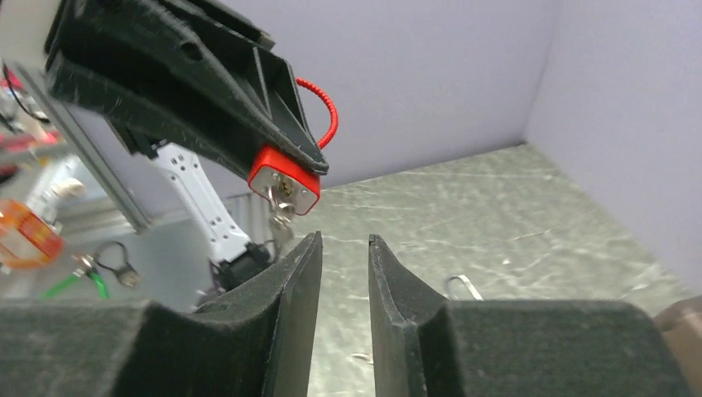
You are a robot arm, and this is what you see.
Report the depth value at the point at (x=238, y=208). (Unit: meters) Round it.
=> Around 0.86 m.
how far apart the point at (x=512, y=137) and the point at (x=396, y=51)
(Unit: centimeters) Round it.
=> It's about 45 cm.
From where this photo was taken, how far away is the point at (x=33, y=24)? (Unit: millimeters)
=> Close to 156 mm.
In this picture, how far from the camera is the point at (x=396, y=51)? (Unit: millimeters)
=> Close to 740 mm.
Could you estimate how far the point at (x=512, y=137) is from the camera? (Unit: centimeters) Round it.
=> Its depth is about 99 cm.
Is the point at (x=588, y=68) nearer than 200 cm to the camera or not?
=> Yes
